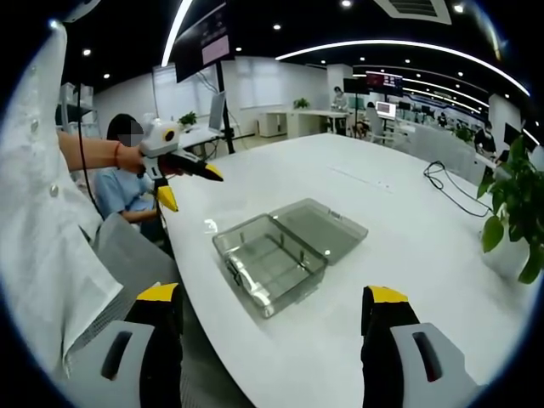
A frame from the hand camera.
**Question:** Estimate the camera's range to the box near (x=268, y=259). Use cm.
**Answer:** The box near (x=268, y=259) sits about 30.3 centimeters away.

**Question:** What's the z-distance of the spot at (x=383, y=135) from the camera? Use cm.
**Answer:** 186.4 centimeters or so.

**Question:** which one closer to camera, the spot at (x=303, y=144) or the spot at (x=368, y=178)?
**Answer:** Pretty sure it's the spot at (x=368, y=178).

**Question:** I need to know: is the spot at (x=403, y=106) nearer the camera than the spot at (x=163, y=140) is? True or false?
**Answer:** false

